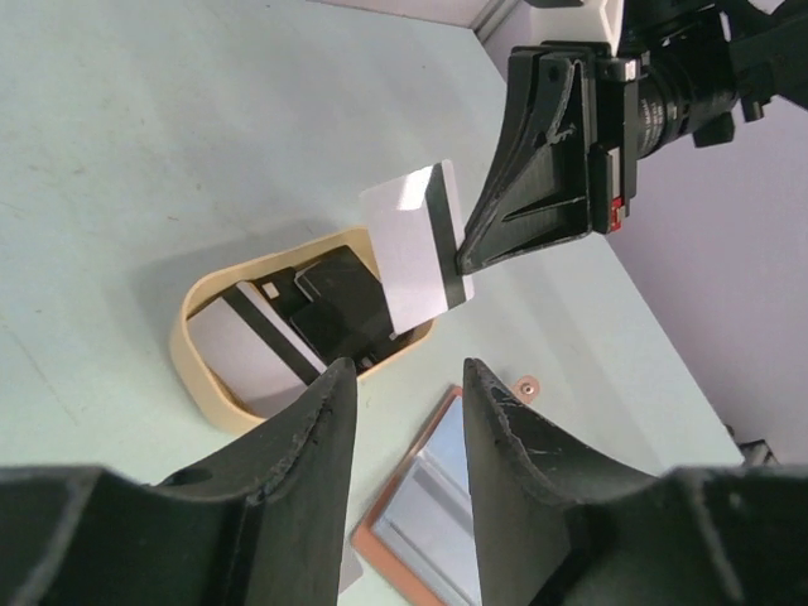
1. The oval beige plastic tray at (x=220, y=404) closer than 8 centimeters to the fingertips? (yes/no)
no
